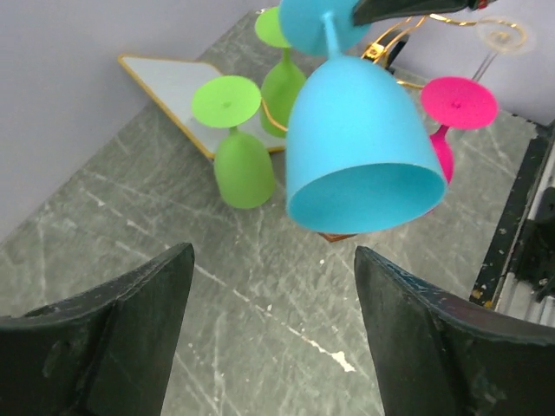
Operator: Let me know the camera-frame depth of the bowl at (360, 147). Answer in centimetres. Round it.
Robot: 15
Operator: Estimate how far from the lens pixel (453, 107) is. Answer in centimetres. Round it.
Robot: 34
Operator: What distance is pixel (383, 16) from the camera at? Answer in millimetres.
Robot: 250
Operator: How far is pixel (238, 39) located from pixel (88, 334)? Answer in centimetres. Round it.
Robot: 85
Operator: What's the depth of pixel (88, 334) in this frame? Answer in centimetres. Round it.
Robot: 7
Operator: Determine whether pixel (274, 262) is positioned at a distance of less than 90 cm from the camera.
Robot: yes
